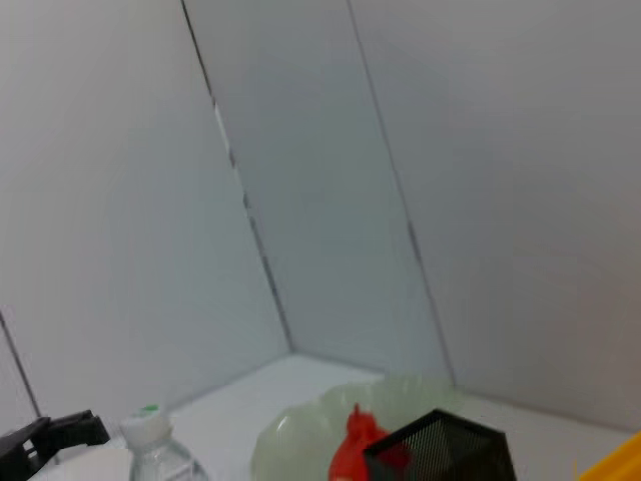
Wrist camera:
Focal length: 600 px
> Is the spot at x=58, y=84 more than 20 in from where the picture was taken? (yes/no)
yes
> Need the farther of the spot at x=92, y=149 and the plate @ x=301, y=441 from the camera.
the spot at x=92, y=149
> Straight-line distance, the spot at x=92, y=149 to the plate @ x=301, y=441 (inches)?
~21.2 in
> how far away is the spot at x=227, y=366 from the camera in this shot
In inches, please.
~39.6 in
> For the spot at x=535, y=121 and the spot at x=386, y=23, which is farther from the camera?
the spot at x=386, y=23
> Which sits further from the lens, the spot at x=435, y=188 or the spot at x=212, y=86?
the spot at x=212, y=86
